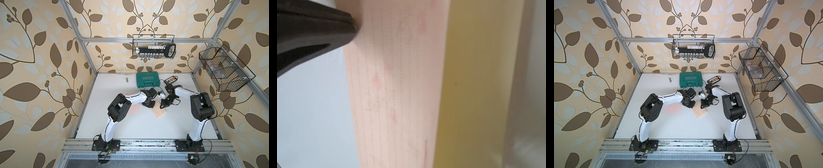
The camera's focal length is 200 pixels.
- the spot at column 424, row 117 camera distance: 108 millimetres.
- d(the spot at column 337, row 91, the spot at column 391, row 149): 55 millimetres.
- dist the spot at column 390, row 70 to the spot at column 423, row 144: 44 millimetres.
